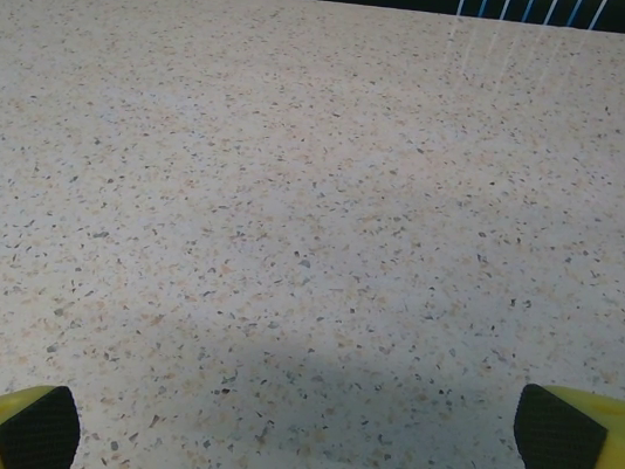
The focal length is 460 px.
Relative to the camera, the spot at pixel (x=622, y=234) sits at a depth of 0.239 metres.
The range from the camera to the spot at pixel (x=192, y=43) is 0.343 metres.
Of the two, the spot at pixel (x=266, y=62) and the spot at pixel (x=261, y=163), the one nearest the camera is the spot at pixel (x=261, y=163).
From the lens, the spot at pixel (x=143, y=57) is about 0.327 metres away.
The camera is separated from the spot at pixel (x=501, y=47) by 0.359 metres.
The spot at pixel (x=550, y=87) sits 0.326 metres from the camera.
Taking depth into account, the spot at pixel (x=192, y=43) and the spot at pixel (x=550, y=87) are 0.260 metres apart.
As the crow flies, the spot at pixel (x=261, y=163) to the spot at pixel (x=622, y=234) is 0.192 metres.
